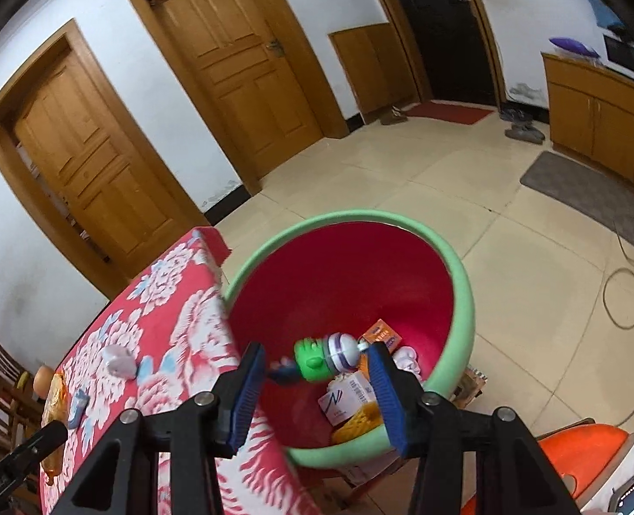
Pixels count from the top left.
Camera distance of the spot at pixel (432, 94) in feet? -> 7.0 feet
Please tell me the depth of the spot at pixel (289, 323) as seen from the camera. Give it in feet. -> 1.1 feet
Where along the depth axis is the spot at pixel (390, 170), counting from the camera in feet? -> 4.6 feet
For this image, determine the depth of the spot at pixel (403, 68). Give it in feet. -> 6.4 feet
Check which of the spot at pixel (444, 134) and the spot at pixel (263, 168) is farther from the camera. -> The spot at pixel (263, 168)
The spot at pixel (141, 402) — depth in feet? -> 0.6 feet
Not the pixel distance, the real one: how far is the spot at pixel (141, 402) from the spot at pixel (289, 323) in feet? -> 0.7 feet
